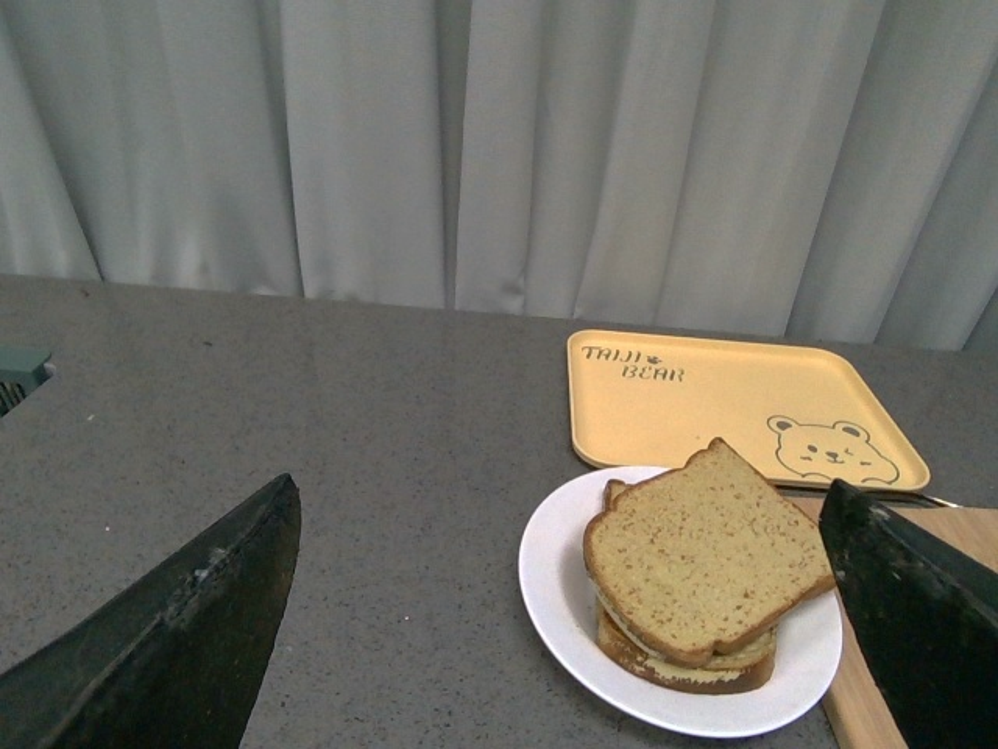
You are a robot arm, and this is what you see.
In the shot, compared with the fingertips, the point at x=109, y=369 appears higher.
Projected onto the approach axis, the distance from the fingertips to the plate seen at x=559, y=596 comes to 19.2 centimetres.
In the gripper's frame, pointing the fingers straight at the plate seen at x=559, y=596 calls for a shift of 2.8 centimetres right and 24.3 centimetres down.
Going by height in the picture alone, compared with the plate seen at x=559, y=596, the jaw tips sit higher.
